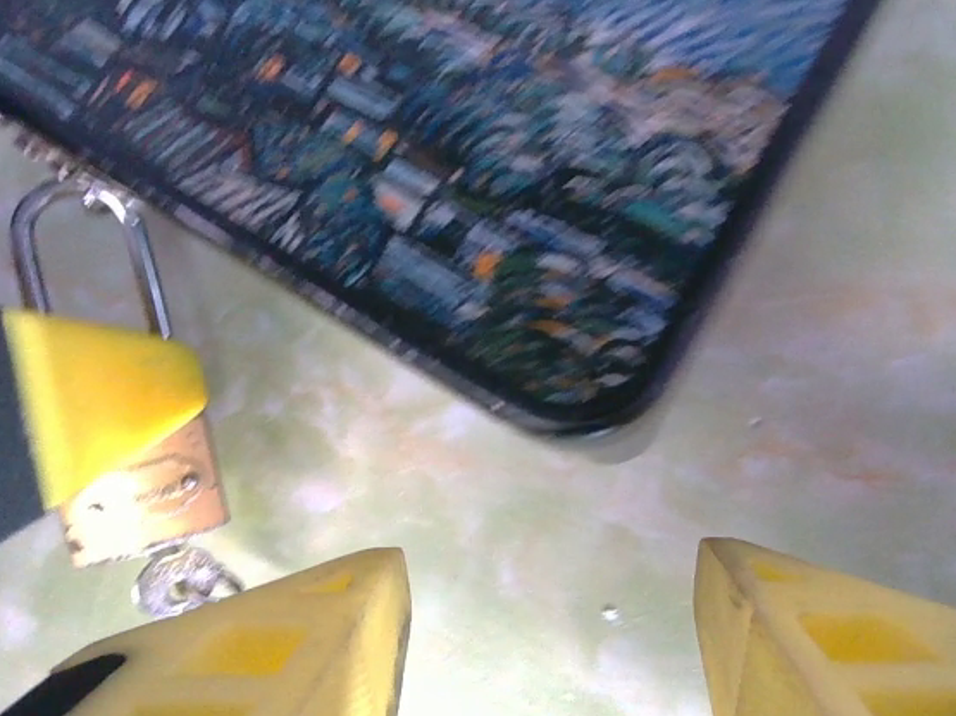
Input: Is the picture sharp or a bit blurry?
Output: A bit blurry and grainy.
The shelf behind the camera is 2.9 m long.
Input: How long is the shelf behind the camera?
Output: The shelf behind the camera is 2.9 m long.
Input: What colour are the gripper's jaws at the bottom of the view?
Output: The gripper's jaws are yellow.
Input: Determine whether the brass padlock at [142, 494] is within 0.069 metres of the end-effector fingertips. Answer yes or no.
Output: no
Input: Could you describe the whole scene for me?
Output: Two gripper jaws reach in from the bottom over a pale, mottled surface. A dark-edged object with rounded corners and a busy, colourful picture on it fills much of the top. On the left is a padlock with a key in it, partly covered by a bright angular piece.
